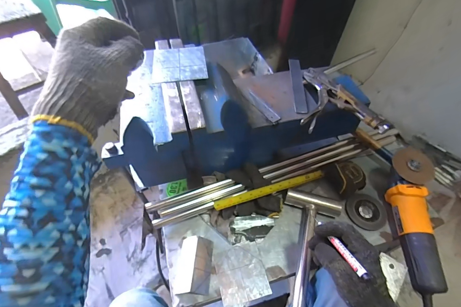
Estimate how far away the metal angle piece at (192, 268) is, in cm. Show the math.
Edge pixels: (199, 236), (190, 293)
True size ≈ 11.3 cm
Size in pixels = sqrt((199 - 190)^2 + (293 - 236)^2) = 58 px
Focal length ≈ 250 px
Depth = focal length * true size / size in pixels = 250 * 11.3 / 58 = 48.7 cm
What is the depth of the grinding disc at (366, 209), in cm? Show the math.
Edge pixels: (345, 211), (386, 211)
True size ≈ 9.4 cm
Size in pixels = 386 - 345 = 41 px
Depth = focal length * true size / size in pixels = 250 * 9.4 / 41 = 57.3 cm
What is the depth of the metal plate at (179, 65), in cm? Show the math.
Edge pixels: (152, 66), (205, 62)
True size ≈ 9.7 cm
Size in pixels = sqrt((205 - 152)^2 + (66 - 62)^2) = 53 px
Depth = focal length * true size / size in pixels = 250 * 9.7 / 53 = 45.8 cm
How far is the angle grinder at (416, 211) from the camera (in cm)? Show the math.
Edge pixels: (405, 147), (422, 294)
True size ≈ 31.5 cm
Size in pixels = sqrt((422 - 405)^2 + (294 - 147)^2) = 148 px
Depth = focal length * true size / size in pixels = 250 * 31.5 / 148 = 53.2 cm
